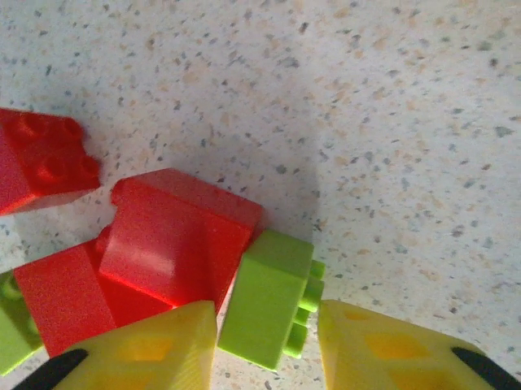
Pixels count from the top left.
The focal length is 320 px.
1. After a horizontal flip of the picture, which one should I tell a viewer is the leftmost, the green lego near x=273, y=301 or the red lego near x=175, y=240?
The green lego
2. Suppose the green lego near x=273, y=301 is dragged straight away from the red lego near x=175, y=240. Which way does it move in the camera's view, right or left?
Right
